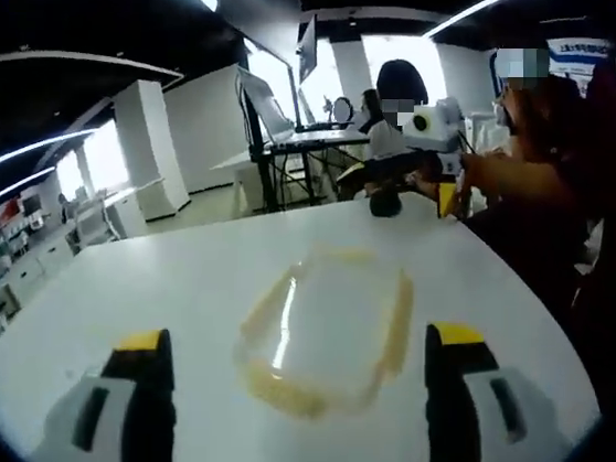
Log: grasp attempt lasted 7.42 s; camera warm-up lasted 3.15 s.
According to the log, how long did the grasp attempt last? The grasp attempt lasted 7.42 s.
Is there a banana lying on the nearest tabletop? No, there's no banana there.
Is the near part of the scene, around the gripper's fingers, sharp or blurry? The area around the gripper's fingers looks blurry.
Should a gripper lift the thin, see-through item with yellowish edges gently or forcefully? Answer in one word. Gently
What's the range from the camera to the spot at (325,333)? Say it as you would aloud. twenty-two centimetres
